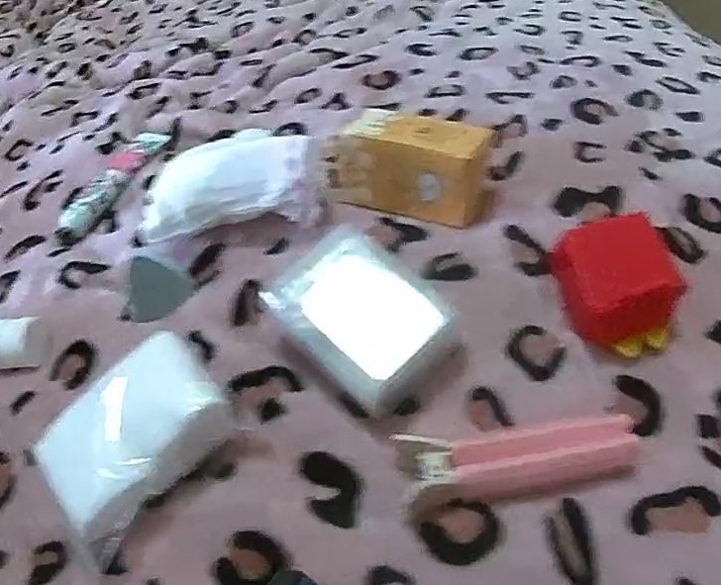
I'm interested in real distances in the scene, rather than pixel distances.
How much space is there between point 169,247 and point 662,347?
0.294m

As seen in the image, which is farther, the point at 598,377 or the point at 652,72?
the point at 652,72

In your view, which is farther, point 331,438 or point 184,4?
point 184,4

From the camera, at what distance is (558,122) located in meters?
0.408

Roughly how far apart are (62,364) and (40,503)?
8.3 centimetres

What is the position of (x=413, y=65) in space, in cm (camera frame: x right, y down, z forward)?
(3.7, -20.2, 51.7)

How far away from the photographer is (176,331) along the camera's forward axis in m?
0.331

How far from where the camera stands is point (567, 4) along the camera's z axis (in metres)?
0.625

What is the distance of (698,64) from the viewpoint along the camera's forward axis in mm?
489

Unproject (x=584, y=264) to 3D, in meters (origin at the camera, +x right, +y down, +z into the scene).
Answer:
(0.106, -0.015, 0.279)

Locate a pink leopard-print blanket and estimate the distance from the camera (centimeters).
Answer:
(632, 51), 50.3 centimeters

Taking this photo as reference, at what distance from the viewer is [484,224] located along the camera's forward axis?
342mm

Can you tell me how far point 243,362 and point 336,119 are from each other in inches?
8.80

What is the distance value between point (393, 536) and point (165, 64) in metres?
0.557

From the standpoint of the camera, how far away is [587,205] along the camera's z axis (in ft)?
1.129

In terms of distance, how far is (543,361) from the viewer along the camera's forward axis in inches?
11.38

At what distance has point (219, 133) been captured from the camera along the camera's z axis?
47.9 cm

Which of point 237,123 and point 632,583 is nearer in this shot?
point 632,583

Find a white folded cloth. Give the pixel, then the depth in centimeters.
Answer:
[231,190], 34.2 centimeters
